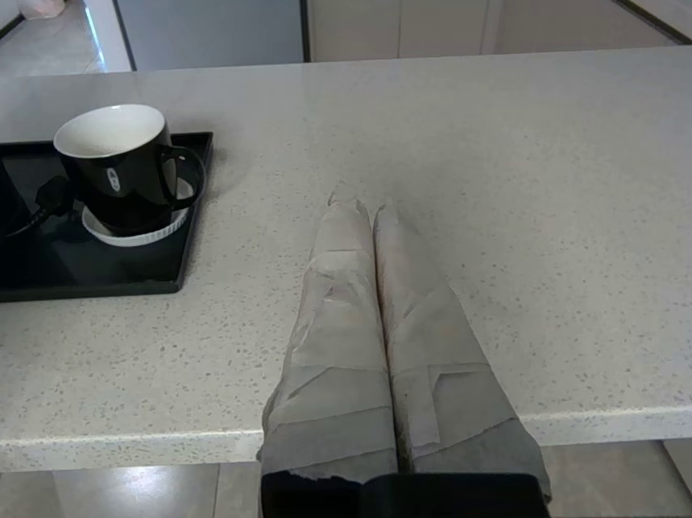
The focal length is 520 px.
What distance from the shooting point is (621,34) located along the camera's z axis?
110.8 cm

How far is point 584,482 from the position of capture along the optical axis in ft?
3.858

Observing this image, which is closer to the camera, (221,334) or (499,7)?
(221,334)

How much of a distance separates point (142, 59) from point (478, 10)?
1114 mm

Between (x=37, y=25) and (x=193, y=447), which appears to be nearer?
(x=193, y=447)

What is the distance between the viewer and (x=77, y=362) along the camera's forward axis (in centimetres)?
35.5

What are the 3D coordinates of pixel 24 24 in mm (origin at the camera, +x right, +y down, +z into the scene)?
(-2266, -1656, 3557)

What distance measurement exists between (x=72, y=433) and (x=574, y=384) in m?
0.323

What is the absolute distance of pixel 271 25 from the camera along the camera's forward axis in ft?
5.223

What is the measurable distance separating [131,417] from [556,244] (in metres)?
0.351

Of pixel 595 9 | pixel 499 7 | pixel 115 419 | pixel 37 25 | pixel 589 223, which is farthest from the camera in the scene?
pixel 37 25

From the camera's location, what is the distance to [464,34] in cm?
180.4

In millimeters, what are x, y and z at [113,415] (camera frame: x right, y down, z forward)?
(-149, 101, 328)

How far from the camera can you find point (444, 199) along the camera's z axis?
48.3cm

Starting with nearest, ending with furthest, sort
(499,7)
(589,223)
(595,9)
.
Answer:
(589,223) < (595,9) < (499,7)

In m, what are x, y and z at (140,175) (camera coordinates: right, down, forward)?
(-0.163, -0.066, 0.408)

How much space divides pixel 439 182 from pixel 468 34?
151.7cm

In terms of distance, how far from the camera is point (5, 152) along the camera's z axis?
53.1 cm

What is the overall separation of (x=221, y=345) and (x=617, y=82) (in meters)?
0.587

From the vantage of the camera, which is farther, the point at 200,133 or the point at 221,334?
the point at 200,133

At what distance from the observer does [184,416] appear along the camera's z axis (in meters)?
0.329

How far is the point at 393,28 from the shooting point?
176.4 cm

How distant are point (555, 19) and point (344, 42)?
68.3 centimetres
